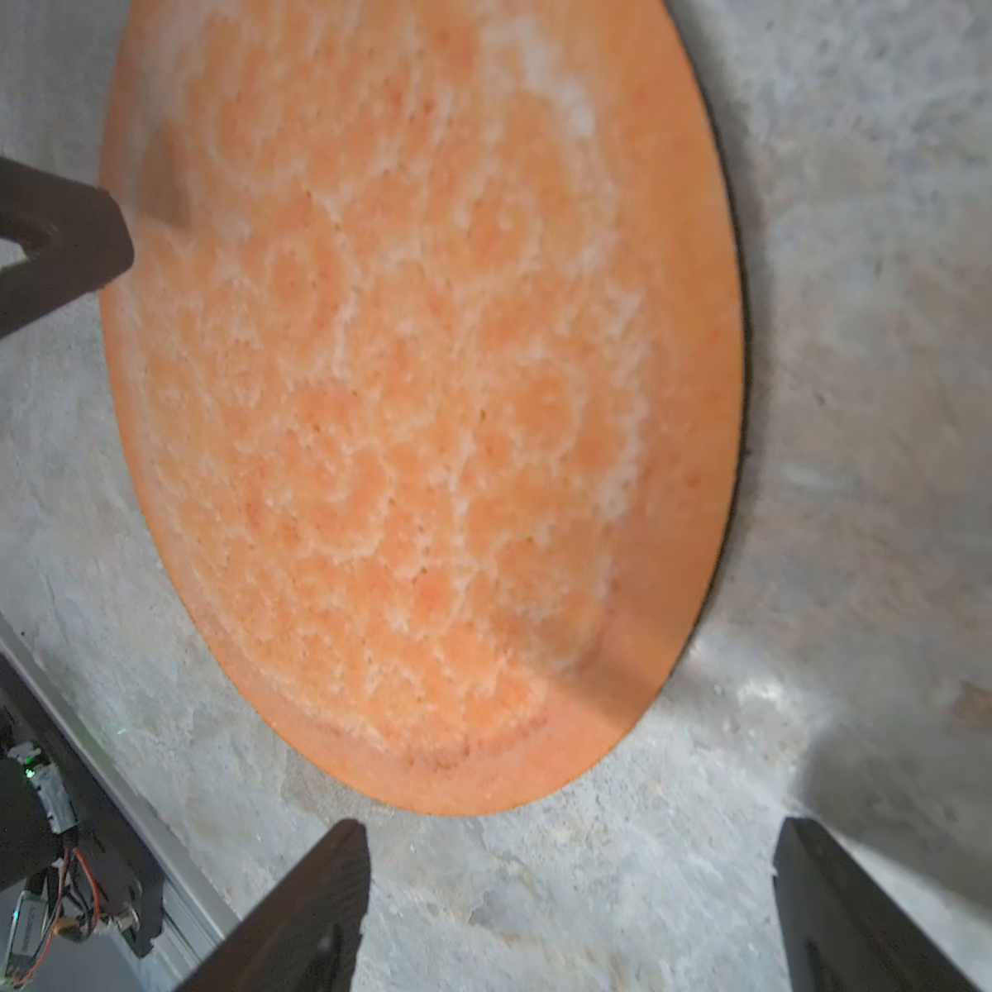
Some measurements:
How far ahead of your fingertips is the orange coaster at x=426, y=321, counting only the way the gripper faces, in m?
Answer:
0.059 meters
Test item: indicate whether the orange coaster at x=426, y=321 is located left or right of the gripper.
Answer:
left
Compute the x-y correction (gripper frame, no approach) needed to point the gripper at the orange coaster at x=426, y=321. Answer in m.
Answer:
left 0.033 meters, up 0.069 meters
